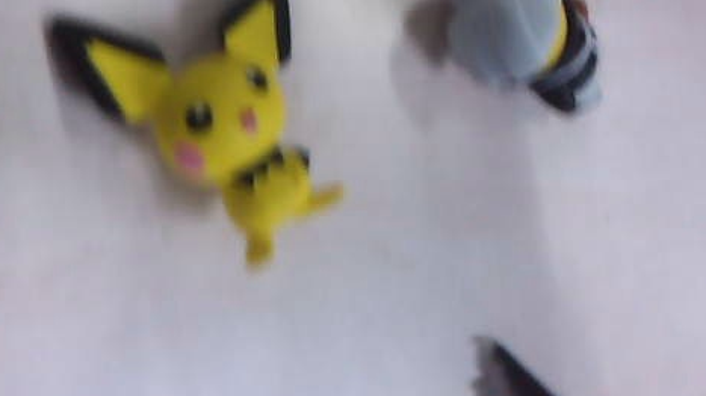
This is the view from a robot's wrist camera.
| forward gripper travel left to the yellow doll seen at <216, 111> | 74 mm |
